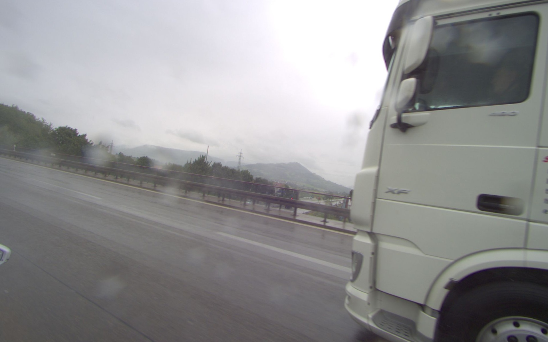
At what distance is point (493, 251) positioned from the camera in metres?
2.03

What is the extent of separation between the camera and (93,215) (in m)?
7.37

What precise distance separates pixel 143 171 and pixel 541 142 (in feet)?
64.9

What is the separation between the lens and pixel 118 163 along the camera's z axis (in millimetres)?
20131

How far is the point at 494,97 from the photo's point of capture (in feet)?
6.13

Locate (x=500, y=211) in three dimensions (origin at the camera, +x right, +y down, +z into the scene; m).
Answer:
(1.61, 0.23, 2.02)

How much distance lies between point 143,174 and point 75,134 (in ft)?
182

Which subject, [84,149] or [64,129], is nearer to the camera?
[84,149]

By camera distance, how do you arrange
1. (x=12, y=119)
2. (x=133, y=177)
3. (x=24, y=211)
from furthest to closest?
1. (x=12, y=119)
2. (x=133, y=177)
3. (x=24, y=211)

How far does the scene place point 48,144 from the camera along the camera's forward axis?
181 ft

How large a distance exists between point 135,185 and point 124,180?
2.59 m

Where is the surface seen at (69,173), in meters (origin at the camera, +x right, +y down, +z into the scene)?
(-13.86, -0.31, 19.01)

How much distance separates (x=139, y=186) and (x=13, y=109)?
6213 cm

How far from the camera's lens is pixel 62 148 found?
50.4 meters

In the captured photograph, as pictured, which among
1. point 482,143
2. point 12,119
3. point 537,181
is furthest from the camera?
point 12,119

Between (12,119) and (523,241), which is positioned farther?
(12,119)

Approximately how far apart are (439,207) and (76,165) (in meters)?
24.6

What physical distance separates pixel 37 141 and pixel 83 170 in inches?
1351

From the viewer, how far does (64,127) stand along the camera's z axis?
58.9m

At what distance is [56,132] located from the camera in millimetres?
57675

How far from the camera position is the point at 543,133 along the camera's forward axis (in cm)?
194

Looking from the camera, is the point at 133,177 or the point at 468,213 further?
the point at 133,177

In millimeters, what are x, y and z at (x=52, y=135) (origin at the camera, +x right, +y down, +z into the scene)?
(-45209, -8394, 57221)
